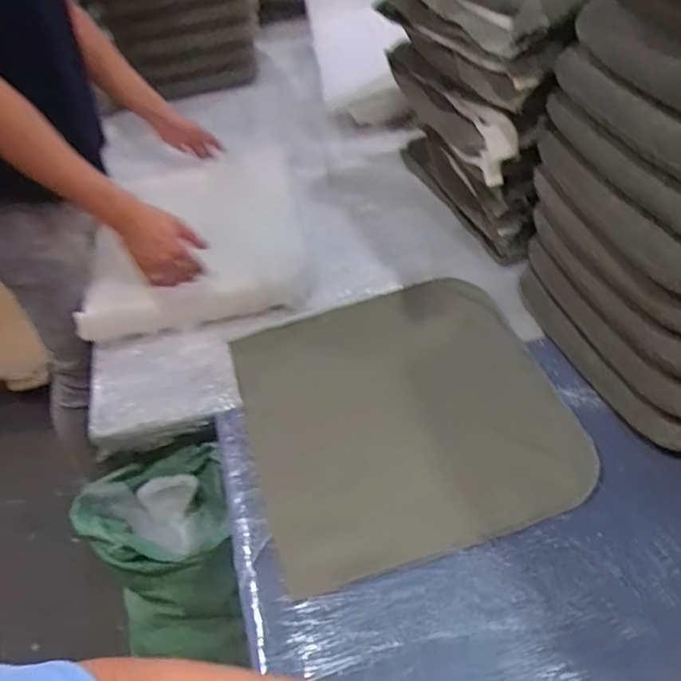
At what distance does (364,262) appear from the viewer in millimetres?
1235

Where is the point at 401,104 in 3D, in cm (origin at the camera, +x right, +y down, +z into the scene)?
(14.9, -57.6, 155.5)

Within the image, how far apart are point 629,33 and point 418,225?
59.4 cm

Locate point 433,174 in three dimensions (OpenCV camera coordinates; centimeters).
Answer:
(20.0, -35.8, 136.7)

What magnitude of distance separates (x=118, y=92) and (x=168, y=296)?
0.568 metres

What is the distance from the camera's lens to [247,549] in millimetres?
840

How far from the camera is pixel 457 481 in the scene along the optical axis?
34.15 inches

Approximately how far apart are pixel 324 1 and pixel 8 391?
1.374 meters

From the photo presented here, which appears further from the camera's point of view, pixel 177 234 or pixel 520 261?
pixel 520 261

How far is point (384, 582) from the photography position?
79.6cm

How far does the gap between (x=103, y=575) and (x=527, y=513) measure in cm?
123.5

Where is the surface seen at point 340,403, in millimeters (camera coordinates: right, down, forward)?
(-1, 97, 990)

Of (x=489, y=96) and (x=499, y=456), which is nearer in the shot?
(x=499, y=456)

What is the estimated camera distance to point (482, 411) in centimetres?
93.8

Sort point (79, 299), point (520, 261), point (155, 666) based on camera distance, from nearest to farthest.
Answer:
point (155, 666)
point (79, 299)
point (520, 261)

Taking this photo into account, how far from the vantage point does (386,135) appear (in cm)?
160.3

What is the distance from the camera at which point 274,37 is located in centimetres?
215.8

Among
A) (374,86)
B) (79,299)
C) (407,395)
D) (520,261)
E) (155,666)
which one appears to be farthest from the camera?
(374,86)

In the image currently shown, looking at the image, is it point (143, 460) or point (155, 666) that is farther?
point (143, 460)

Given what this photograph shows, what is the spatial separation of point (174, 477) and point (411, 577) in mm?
462

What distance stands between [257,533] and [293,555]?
0.206 feet

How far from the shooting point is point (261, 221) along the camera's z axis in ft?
4.771

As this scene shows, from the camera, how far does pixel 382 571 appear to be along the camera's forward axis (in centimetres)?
80.7
